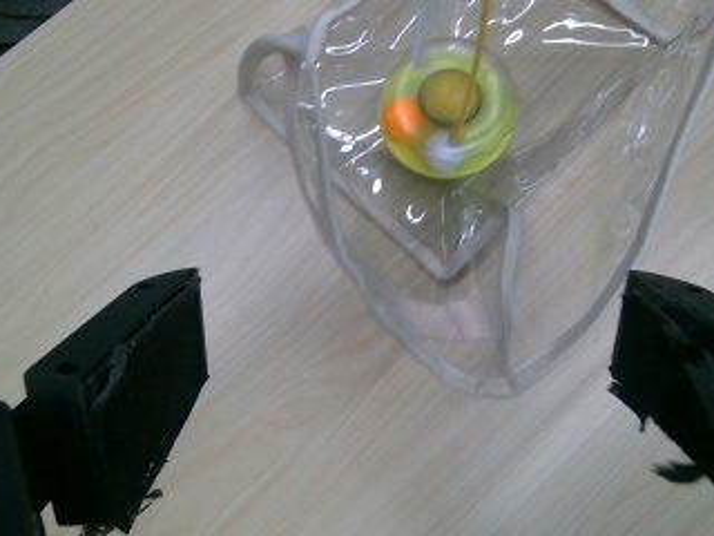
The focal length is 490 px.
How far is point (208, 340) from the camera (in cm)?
32.9
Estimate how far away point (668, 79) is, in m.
0.35
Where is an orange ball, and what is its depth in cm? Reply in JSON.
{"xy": [402, 117], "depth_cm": 30.2}
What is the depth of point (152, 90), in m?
0.36
